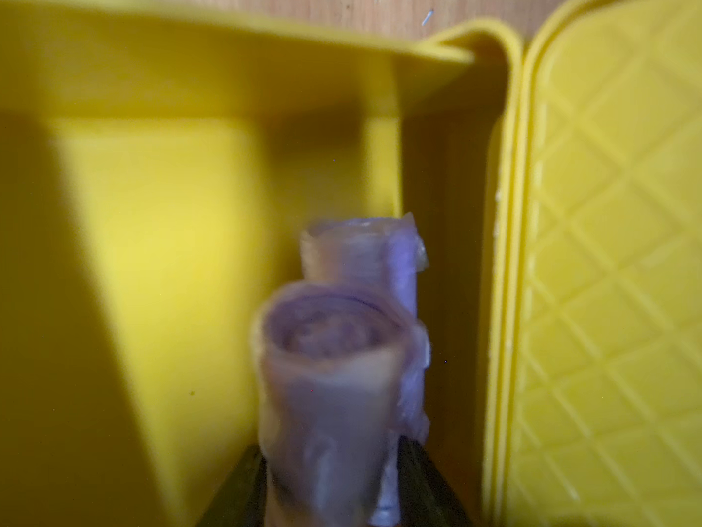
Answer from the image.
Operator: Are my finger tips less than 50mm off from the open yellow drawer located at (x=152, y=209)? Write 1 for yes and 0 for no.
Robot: 0
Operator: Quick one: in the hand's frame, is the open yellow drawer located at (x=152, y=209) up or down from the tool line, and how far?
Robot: up: 62mm
